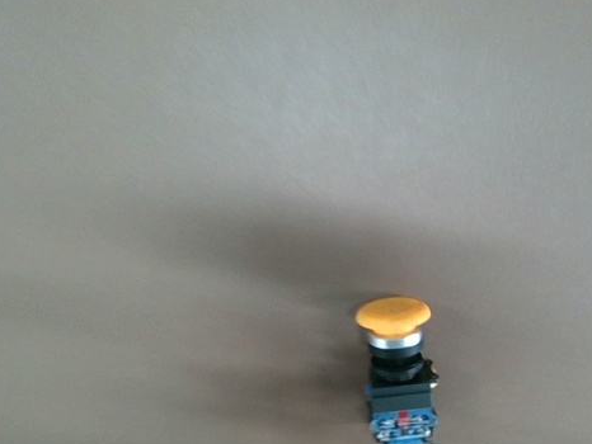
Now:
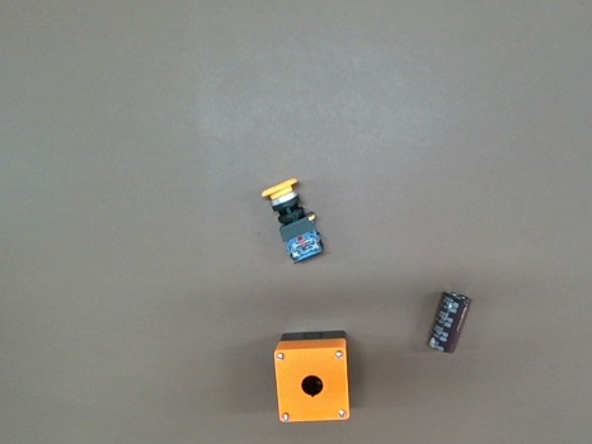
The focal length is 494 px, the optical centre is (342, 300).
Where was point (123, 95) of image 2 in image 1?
[145, 50]
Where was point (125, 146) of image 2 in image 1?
[121, 147]
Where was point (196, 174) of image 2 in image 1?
[242, 238]
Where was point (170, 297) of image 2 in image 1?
[133, 427]
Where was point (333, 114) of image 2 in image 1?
[526, 210]
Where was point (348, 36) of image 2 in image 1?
out of view
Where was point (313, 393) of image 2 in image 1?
out of view
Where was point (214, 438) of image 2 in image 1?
out of view
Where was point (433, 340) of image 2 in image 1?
out of view
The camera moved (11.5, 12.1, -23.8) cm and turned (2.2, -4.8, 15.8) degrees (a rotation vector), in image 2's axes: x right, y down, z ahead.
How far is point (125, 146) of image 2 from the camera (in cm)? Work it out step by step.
In image 1: (121, 147)
Lens distortion: small
With the camera's turn undone = (121, 147) rotated by (-2.2, 4.8, -15.8) degrees = (141, 230)
Shift in y = 230 - 146 = 84 px
Pixels from centre = 230 - 300 = -70 px
Depth = (focal length × move down - pixels from centre × move ahead) / shift = (494 × 12.1 - (-70) × (-23.8)) / 84 = (5977.4 - 1666) / 84 = 4311.4 / 84 = 51.3 cm
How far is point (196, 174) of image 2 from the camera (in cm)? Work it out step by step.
In image 1: (242, 238)
Lens distortion: small
With the camera's turn undone = (242, 238) rotated by (-2.2, 4.8, -15.8) degrees = (274, 281)
Shift in y = 281 - 174 = 107 px
Pixels from centre = 281 - 300 = -19 px
Depth = (focal length × move down - pixels from centre × move ahead) / shift = (494 × 12.1 - (-19) × (-23.8)) / 107 = (5977.4 - 452.2) / 107 = 5525.2 / 107 = 51.6 cm
